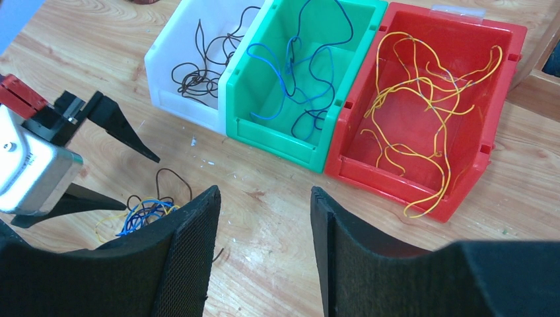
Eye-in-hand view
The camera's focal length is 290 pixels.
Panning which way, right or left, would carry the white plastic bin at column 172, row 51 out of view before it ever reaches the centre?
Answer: Right
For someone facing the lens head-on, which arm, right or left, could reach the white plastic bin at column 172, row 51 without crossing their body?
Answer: Right
